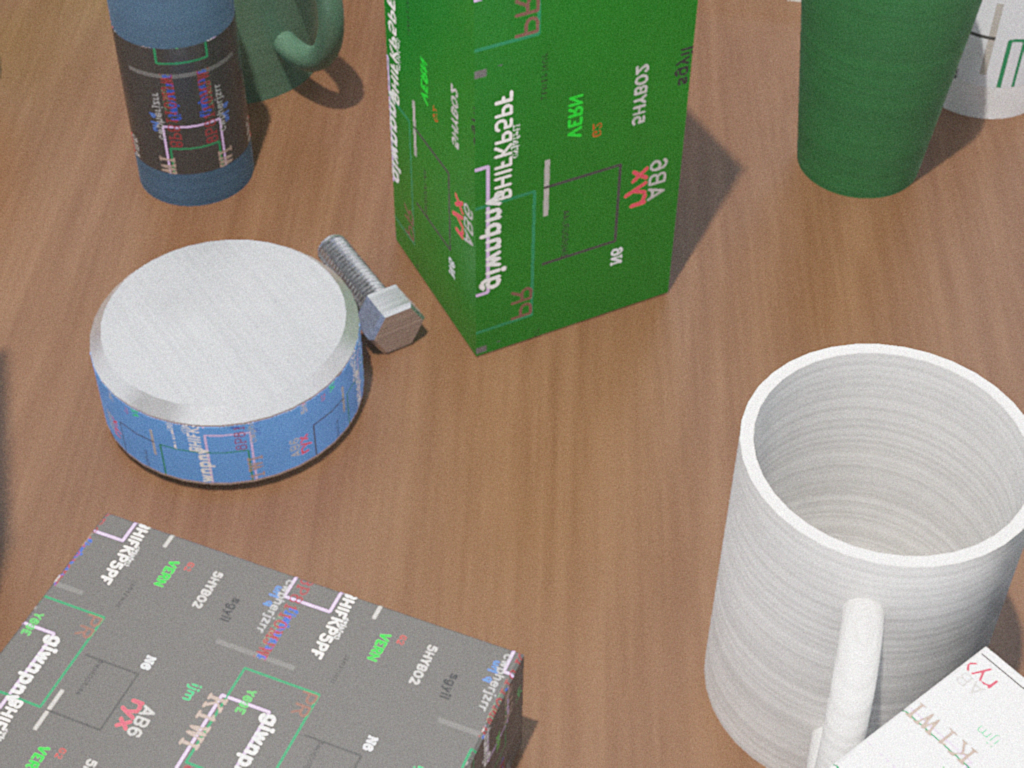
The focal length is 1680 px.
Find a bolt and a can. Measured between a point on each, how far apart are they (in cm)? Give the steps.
Bolt: pixel (372, 298), depth ~ 56.4 cm
Can: pixel (228, 361), depth ~ 51.9 cm
Difference across the image ~ 4.6 cm
Depth difference = 56.4 - 51.9 = 4.5 cm
Straight-line distance = sqrt(difference across the image**2 + depth difference**2) = sqrt(4.6**2 + 4.5**2) = 6.4 cm
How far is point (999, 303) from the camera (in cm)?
59.4
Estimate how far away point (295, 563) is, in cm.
50.8
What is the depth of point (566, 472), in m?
0.536
